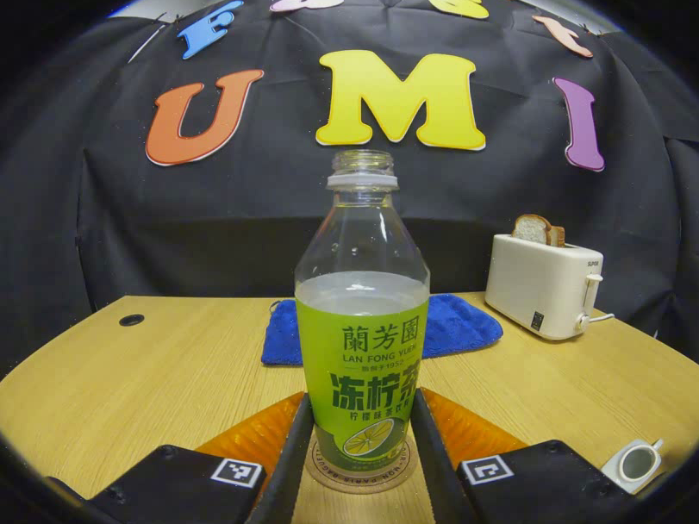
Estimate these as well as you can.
[INFO] depth reading for the coaster at (360, 478): 11.8 centimetres
[INFO] viewer distance to the table at (168, 382): 22.7 centimetres
[INFO] measured depth of pixel (140, 356): 26.7 centimetres
[INFO] distance between pixel (223, 282) and the table at (168, 382): 31.3 centimetres
[INFO] distance camera to pixel (202, 196): 48.0 centimetres
[INFO] true distance pixel (163, 339) to the coaster at (360, 478): 34.7 centimetres
[INFO] distance pixel (334, 318) to pixel (341, 333): 0.7 centimetres
[INFO] closer to viewer pixel (401, 475) vs pixel (341, 333): Pixel (341, 333)
